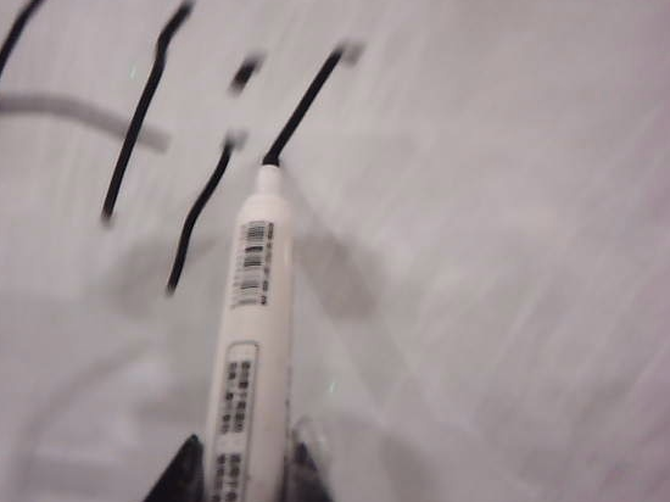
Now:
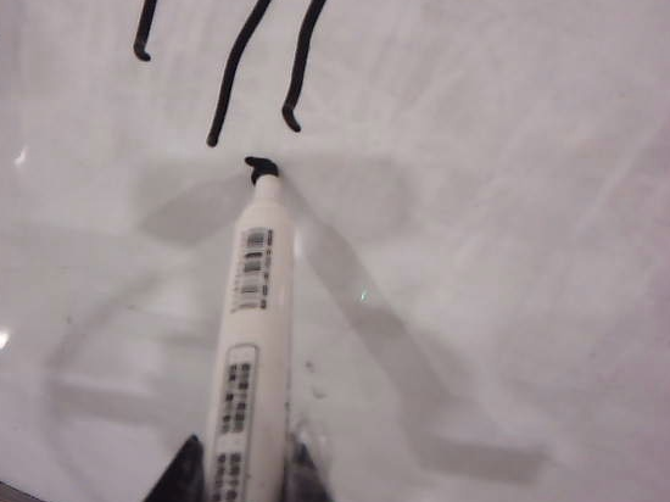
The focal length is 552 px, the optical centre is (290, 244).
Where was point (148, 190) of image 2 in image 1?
[109, 335]
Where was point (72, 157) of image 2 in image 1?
[40, 307]
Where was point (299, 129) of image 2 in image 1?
hidden
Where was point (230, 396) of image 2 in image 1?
on the gripper
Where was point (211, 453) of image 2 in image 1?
on the gripper
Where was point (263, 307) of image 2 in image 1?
moved
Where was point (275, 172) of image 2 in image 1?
hidden
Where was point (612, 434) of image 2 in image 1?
out of view
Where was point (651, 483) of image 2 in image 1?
out of view
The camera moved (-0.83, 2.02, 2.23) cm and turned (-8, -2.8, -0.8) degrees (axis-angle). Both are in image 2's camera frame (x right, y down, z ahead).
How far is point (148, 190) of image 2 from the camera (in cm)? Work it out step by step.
Same point in image 1: (109, 335)
Lens distortion: small
Without the rotation = (109, 335) rotated by (8, 2.8, 0.8) degrees = (140, 254)
Disparity in y = 254 − 190 = 64 px
Pixels from centre = 254 − 244 = 10 px
Depth = (focal length × move down − pixels from centre × move ahead) / disparity = (552 × 2.02 − 10 × 2.23) / 64 = (1115.04 − 22.3) / 64 = 1092.74 / 64 = 17.1 cm
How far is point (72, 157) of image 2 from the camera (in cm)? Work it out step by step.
Same point in image 1: (40, 307)
Lens distortion: small
Without the rotation = (40, 307) rotated by (8, 2.8, 0.8) degrees = (73, 226)
Disparity in y = 226 − 157 = 69 px
Pixels from centre = 226 − 244 = -18 px
Depth = (focal length × move down − pixels from centre × move ahead) / disparity = (552 × 2.02 − (-18) × 2.23) / 69 = (1115.04 − (-40.14)) / 69 = 1155.18 / 69 = 16.7 cm
